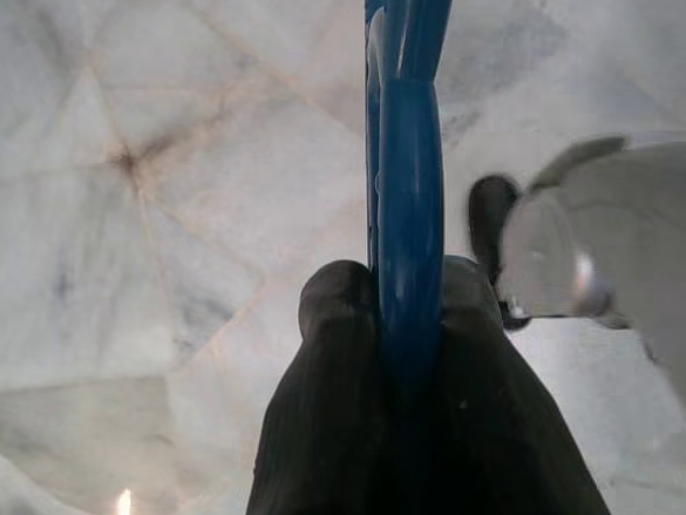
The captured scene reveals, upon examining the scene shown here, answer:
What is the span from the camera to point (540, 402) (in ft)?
0.20

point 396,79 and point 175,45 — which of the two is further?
point 175,45

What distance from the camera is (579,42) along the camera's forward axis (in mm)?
530

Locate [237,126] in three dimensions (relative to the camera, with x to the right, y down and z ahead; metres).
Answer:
(-0.135, -0.167, 0.604)

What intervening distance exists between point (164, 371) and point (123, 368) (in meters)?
0.06

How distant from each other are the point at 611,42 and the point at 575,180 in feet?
1.35

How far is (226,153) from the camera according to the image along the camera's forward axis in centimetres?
61.2

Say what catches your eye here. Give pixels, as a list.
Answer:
- blue hanger (411,158)

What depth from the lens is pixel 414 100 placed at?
0.218 feet

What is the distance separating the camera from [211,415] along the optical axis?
669mm

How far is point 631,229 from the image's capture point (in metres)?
0.19

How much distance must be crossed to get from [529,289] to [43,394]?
73.9 centimetres

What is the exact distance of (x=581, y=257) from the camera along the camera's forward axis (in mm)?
225

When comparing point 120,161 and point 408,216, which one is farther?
point 120,161

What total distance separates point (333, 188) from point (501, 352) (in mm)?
542

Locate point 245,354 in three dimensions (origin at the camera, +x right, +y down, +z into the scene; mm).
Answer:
(-135, 136, 648)

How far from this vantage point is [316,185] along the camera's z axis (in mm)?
601
